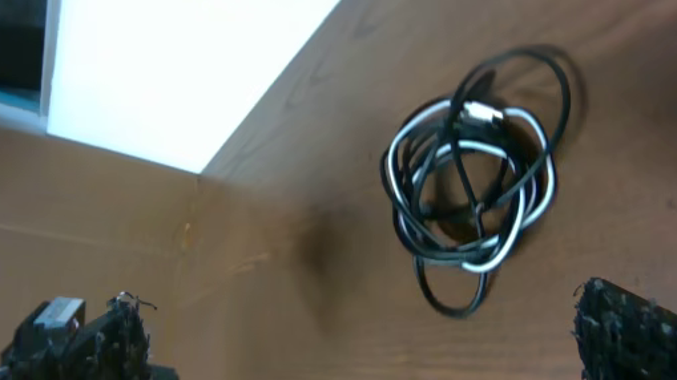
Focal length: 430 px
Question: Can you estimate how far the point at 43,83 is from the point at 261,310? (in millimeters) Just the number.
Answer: 662

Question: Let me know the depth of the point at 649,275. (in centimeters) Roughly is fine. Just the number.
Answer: 21

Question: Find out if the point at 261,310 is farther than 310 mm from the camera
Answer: yes

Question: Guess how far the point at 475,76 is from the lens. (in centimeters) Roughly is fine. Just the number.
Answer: 34

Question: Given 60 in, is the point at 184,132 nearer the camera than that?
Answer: yes

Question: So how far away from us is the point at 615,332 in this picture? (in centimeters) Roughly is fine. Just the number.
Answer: 8

